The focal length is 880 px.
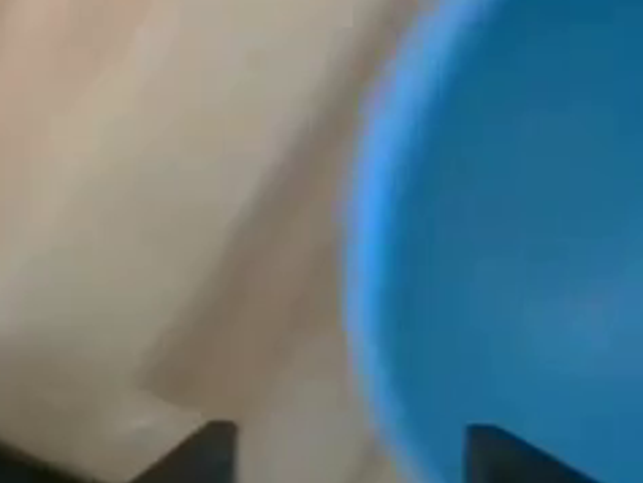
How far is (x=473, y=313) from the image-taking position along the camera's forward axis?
0.226 meters

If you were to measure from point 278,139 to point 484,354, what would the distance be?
0.077m

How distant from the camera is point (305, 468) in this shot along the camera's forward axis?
0.278 meters

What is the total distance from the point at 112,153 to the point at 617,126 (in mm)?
130

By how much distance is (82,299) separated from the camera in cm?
23.5

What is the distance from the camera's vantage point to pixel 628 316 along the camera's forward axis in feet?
0.798

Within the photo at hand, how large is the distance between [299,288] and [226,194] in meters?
0.037

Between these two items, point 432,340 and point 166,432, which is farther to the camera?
point 166,432

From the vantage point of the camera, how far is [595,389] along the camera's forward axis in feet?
0.768

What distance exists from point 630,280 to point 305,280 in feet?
0.294

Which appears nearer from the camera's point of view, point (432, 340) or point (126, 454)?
point (432, 340)

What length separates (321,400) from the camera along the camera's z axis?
0.269 metres

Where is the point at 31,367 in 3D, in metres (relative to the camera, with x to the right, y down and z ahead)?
(-0.081, 0.035, 0.238)

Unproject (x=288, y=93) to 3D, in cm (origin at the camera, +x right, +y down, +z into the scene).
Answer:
(-0.9, -3.7, 22.9)

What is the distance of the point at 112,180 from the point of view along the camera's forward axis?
225 millimetres

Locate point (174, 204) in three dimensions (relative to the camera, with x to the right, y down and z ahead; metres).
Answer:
(-0.039, -0.009, 0.232)

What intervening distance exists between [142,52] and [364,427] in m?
0.135

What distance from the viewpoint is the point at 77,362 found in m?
0.242

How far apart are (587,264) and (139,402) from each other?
0.432 feet

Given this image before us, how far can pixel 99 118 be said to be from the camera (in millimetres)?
218
